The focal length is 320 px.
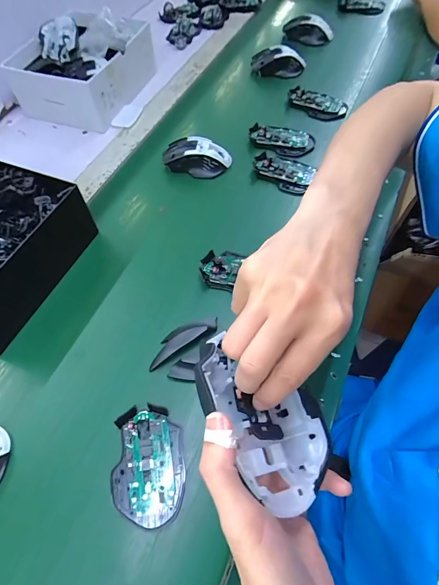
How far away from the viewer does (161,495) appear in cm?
30.2

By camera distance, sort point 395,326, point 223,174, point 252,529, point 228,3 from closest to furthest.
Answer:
point 252,529, point 223,174, point 395,326, point 228,3

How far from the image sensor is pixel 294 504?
0.573 feet

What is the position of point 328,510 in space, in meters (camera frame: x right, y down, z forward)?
(0.129, 0.260, 0.365)

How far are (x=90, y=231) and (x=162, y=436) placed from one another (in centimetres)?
31.2

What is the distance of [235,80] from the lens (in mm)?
726

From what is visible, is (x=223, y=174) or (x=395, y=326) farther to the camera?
(x=395, y=326)

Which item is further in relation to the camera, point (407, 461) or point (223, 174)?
point (223, 174)

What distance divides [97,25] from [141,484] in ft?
2.63

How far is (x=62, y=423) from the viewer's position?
0.41m

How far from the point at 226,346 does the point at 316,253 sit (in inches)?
2.86

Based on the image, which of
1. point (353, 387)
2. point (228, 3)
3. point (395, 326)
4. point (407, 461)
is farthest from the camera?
point (228, 3)

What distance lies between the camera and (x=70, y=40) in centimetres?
69.4

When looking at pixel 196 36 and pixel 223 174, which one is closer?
pixel 223 174

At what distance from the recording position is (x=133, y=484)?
0.998 feet

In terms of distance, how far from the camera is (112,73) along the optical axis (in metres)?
0.63

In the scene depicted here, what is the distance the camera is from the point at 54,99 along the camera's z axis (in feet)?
2.03

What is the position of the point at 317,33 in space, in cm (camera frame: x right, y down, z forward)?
(21.6, -57.0, 79.2)

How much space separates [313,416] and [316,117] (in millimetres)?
603

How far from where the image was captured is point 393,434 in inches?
10.03

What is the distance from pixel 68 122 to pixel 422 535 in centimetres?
78.7

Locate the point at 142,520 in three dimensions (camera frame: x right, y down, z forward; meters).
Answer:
(-0.075, 0.221, 0.289)

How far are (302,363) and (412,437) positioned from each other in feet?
0.47
